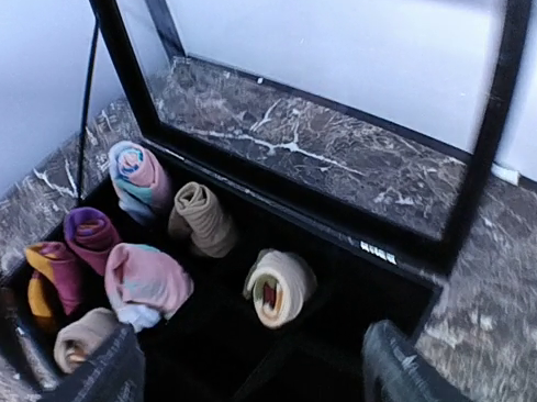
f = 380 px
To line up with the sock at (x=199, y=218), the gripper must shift left.
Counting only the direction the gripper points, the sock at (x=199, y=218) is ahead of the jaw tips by 21 cm.
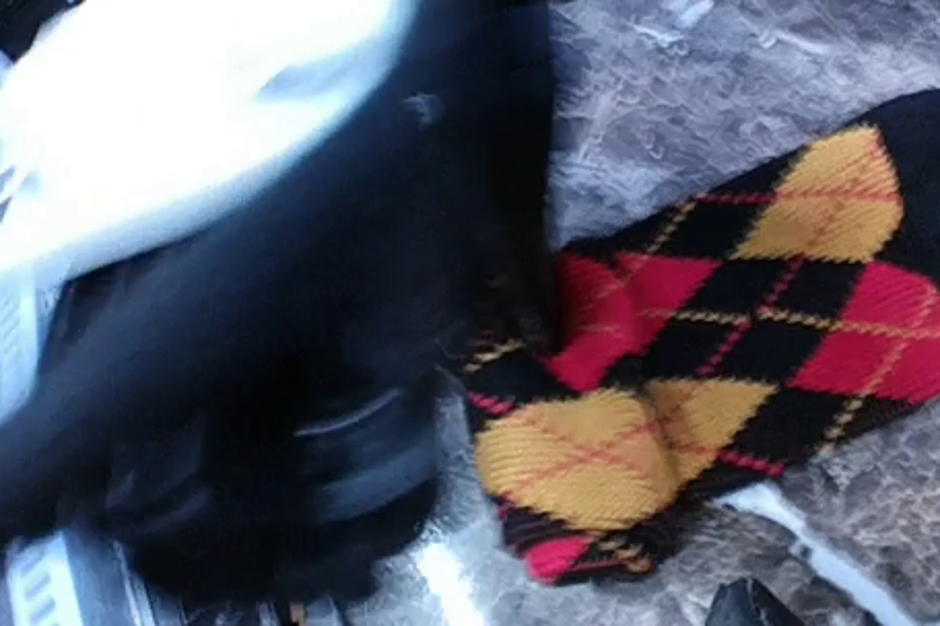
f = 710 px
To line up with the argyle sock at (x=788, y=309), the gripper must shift right.
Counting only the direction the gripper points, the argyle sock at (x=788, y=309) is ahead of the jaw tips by 7 cm.
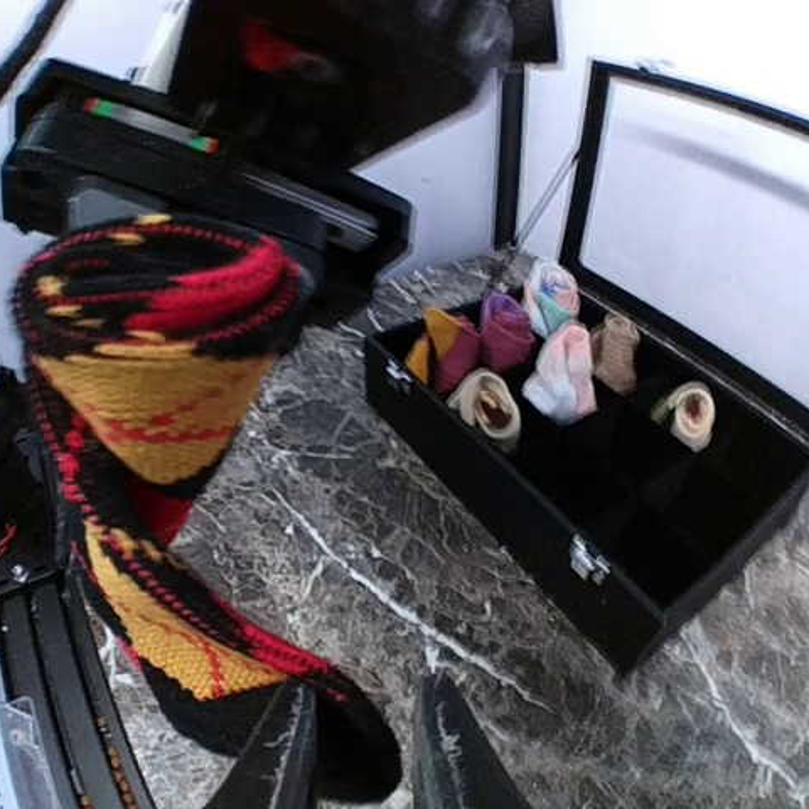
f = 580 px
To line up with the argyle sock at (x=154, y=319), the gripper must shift left.
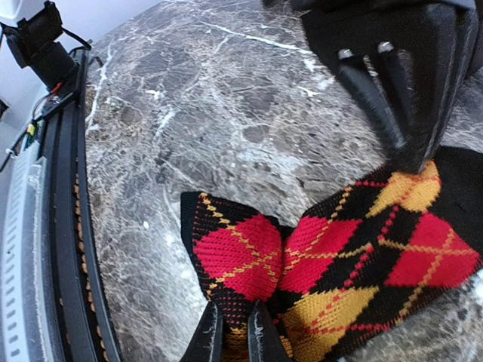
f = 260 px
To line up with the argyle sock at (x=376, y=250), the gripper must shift right.
